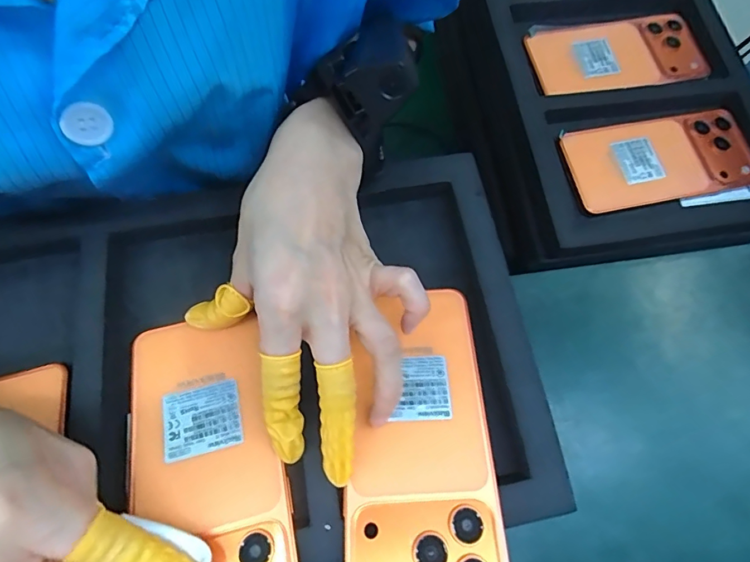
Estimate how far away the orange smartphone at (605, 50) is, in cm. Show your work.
Edge pixels: (532, 65), (697, 45)
True span across the view ≈ 15.4 cm
Span in the image = √((697 − 532)² + (65 − 45)²) = 166 px
Focal length ≈ 450 px
Depth = focal length × true span ÷ span in the image = 450 × 15.4 ÷ 166 = 41.7 cm
